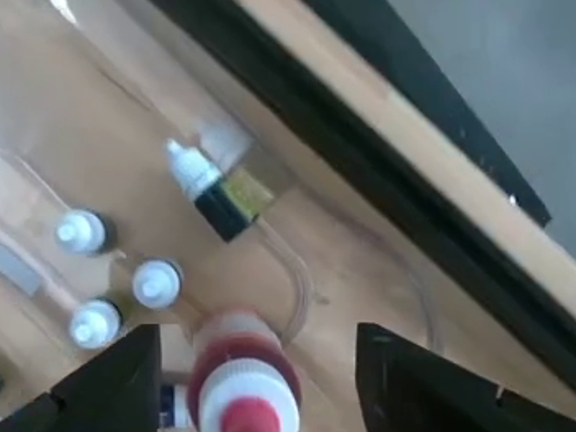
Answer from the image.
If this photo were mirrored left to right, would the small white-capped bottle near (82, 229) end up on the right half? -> yes
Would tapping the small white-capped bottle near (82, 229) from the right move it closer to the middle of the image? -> no
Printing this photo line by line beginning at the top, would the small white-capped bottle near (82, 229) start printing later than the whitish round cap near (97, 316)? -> no
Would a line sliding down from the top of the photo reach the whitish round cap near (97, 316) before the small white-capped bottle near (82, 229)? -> no
